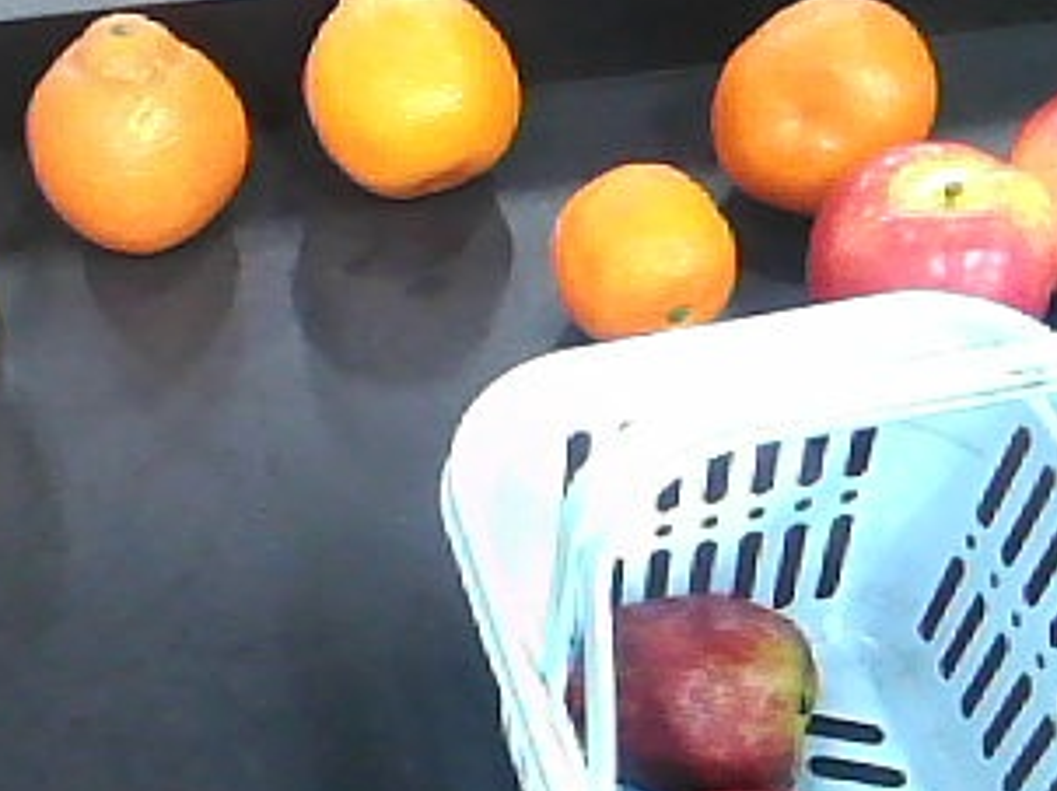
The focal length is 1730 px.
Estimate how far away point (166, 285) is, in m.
0.760
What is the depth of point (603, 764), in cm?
44.1
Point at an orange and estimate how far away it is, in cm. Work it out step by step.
Pixel: (138, 127)
Opposite edges: (56, 58), (212, 214)
Size in pixels = √((212 - 56)² + (214 - 58)²) = 221 px
Real size ≈ 9.0 cm
Depth = focal length · real size / size in pixels = 1730 · 9.0 / 221 = 70.5 cm
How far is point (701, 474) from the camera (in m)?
0.557
